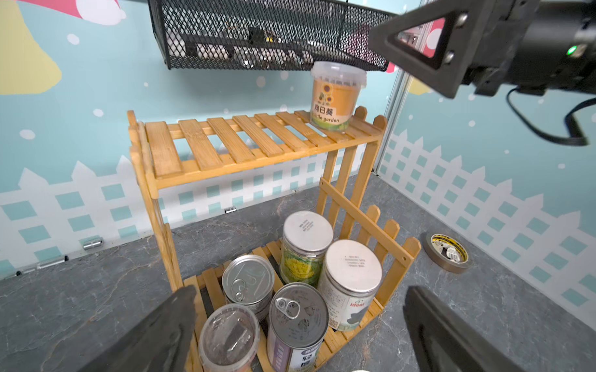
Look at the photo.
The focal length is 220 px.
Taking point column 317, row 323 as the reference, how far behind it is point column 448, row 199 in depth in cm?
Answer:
roughly 39.7 cm
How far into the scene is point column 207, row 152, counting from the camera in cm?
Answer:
roughly 19.8 cm
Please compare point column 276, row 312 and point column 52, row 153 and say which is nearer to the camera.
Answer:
point column 276, row 312
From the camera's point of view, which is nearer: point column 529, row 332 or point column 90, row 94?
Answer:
point column 90, row 94
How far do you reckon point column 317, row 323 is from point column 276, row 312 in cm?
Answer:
roughly 5.1 cm
